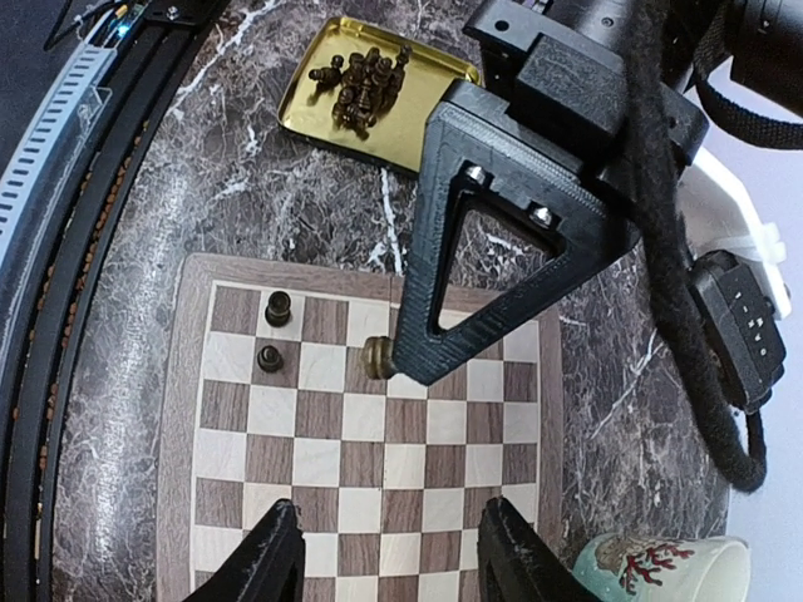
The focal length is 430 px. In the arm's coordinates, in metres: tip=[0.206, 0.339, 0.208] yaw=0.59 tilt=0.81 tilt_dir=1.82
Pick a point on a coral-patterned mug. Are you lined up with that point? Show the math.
Coral-patterned mug: at (625, 570)
Spot straight below the gripper: (301, 465)
Error right in the picture ~ 0.237 m
Error up in the picture ~ -0.102 m
Picture right, in the arm's axes = (cos(yaw), sin(yaw)) = (cos(0.59), sin(0.59)) = (0.831, 0.556)
Picture up, in the arm's axes = (-sin(yaw), cos(yaw)) = (-0.556, 0.831)
Move = error right * picture right + error up * picture up = 0.237 * (0.831, 0.556) + (-0.102) * (-0.556, 0.831) = (0.254, 0.047) m
New position = tip + move = (0.206, 0.339) + (0.254, 0.047) = (0.460, 0.386) m
Distance to move = sqrt(0.254**2 + 0.047**2) = 0.258 m
Lined up (within 0.02 m)? 0.258 >= 0.02, so no
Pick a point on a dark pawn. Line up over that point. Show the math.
Dark pawn: at (277, 312)
Spot straight below the gripper: (301, 465)
Error right in the picture ~ -0.018 m
Error up in the picture ~ 0.093 m
Picture right, in the arm's axes = (cos(yaw), sin(yaw)) = (cos(0.59), sin(0.59)) = (0.831, 0.556)
Picture up, in the arm's axes = (-sin(yaw), cos(yaw)) = (-0.556, 0.831)
Move = error right * picture right + error up * picture up = -0.018 * (0.831, 0.556) + 0.093 * (-0.556, 0.831) = (-0.067, 0.067) m
New position = tip + move = (0.206, 0.339) + (-0.067, 0.067) = (0.139, 0.406) m
Distance to move = sqrt((-0.067)**2 + 0.067**2) = 0.095 m
Already lined up (within 0.02 m)? 0.095 >= 0.02, so no
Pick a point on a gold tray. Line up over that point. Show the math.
Gold tray: at (394, 141)
Spot straight below the gripper: (301, 465)
Error right in the picture ~ 0.071 m
Error up in the picture ~ 0.269 m
Picture right, in the arm's axes = (cos(yaw), sin(yaw)) = (cos(0.59), sin(0.59)) = (0.831, 0.556)
Picture up, in the arm's axes = (-sin(yaw), cos(yaw)) = (-0.556, 0.831)
Move = error right * picture right + error up * picture up = 0.071 * (0.831, 0.556) + 0.269 * (-0.556, 0.831) = (-0.091, 0.263) m
New position = tip + move = (0.206, 0.339) + (-0.091, 0.263) = (0.115, 0.602) m
Distance to move = sqrt((-0.091)**2 + 0.263**2) = 0.278 m
Already lined up (within 0.02 m)? 0.278 >= 0.02, so no
